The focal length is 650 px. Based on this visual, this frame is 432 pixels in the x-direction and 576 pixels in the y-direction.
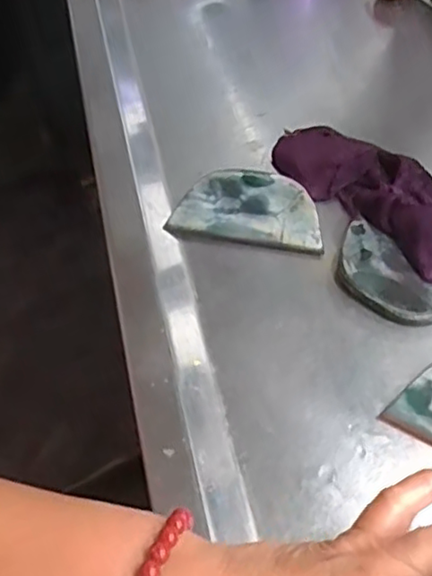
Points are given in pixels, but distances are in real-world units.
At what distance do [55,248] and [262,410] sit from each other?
34.71 inches

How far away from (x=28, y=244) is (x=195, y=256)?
0.82 metres

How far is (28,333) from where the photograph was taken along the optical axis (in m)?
1.09

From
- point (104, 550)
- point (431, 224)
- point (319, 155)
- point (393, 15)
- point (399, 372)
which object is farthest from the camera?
point (393, 15)

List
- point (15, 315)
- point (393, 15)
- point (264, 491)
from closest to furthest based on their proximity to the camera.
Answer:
point (264, 491)
point (393, 15)
point (15, 315)

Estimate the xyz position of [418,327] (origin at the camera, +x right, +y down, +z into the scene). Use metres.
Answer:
(0.118, 0.023, 0.371)

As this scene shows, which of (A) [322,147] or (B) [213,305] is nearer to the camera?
(B) [213,305]

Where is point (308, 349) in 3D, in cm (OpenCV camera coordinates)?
(5.3, 3.5, 36.8)

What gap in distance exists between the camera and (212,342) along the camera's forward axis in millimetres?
370

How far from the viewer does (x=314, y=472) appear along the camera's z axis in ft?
1.06

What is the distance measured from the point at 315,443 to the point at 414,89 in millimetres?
336

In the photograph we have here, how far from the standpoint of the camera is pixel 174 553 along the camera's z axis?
247 millimetres

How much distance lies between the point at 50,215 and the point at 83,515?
0.97 meters

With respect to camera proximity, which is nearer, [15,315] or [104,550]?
[104,550]

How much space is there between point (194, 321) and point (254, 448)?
8.1 centimetres

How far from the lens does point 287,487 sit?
0.32 metres

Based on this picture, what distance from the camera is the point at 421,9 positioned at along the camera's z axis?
59.5cm

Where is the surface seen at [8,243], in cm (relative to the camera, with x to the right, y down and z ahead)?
(-34.8, -7.6, 115.7)

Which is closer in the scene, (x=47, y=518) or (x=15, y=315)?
(x=47, y=518)

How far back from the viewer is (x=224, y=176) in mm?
433

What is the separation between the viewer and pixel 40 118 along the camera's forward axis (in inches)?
55.81

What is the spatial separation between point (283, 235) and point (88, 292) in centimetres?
75.9

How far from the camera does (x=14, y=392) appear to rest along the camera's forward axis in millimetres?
1057
